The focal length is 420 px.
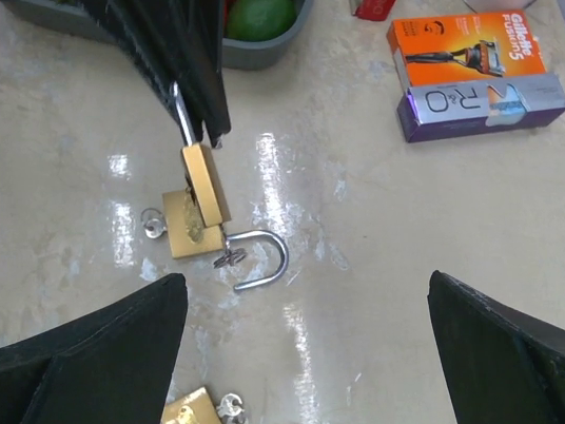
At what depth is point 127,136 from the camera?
0.447 metres

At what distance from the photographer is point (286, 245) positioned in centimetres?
42.3

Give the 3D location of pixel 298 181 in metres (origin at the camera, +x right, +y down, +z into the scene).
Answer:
(0.018, -0.032, 0.445)

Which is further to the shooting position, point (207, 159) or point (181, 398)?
point (181, 398)

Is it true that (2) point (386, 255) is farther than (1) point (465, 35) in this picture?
No

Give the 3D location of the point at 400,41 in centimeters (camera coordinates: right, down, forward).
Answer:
(13.7, -19.7, 48.0)

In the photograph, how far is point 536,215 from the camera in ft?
1.484

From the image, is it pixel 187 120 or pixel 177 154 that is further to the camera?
pixel 177 154

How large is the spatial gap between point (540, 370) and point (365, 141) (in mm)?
410

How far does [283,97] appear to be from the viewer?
47.4 cm

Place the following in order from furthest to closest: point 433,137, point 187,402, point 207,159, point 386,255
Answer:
point 433,137, point 386,255, point 187,402, point 207,159

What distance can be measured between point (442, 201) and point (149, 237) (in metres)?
0.312

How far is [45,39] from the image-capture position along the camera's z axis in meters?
0.475

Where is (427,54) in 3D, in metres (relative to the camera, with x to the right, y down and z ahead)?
(0.169, -0.183, 0.479)

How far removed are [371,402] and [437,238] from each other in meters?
0.182

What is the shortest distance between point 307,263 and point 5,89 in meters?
0.362

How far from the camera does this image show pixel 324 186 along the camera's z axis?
445 mm

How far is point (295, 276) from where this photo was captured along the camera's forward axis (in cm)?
41.4

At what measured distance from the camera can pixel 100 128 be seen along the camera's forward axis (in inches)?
17.64

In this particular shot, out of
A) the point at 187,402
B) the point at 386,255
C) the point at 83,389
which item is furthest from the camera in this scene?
the point at 386,255

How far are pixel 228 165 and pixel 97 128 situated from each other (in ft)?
0.461

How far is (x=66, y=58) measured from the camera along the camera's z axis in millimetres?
470

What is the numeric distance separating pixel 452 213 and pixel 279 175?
0.194m
